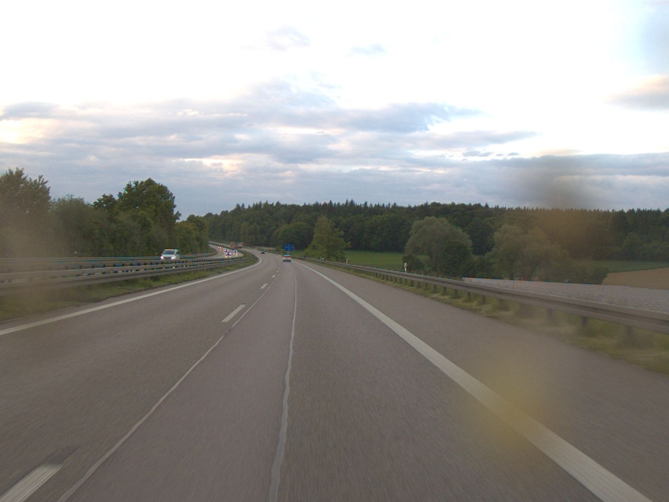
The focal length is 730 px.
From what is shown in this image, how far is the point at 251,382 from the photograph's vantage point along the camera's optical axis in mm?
8719

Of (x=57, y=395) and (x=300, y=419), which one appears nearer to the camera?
(x=300, y=419)

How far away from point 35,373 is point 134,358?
1.64 meters

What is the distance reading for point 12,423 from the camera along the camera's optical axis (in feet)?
21.1

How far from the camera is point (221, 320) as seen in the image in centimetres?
1690

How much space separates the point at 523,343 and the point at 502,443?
7321 mm

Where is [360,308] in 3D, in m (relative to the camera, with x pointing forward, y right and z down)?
(20.93, 0.74, 1.58)

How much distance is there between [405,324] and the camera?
16248 mm

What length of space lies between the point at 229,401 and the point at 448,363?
12.9 ft

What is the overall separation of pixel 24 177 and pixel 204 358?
7255cm

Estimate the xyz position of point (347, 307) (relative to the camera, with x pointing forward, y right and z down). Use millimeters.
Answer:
(21317, 379, 1587)

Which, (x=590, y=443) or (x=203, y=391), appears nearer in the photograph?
(x=590, y=443)

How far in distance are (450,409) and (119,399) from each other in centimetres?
340

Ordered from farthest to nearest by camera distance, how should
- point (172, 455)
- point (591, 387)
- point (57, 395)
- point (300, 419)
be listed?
point (591, 387) > point (57, 395) > point (300, 419) > point (172, 455)

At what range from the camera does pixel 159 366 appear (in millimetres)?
9799

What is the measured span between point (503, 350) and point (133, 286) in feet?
72.6

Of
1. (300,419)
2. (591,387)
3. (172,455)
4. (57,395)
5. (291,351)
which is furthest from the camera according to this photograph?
(291,351)

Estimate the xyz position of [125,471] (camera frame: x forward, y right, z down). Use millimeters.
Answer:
(5068, -1459, 1471)

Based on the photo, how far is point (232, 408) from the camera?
7.14 meters

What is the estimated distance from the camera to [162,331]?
1418 centimetres

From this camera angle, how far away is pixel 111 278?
28.8 metres

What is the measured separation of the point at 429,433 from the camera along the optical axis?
6.34 metres

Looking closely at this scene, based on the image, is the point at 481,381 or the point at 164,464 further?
the point at 481,381
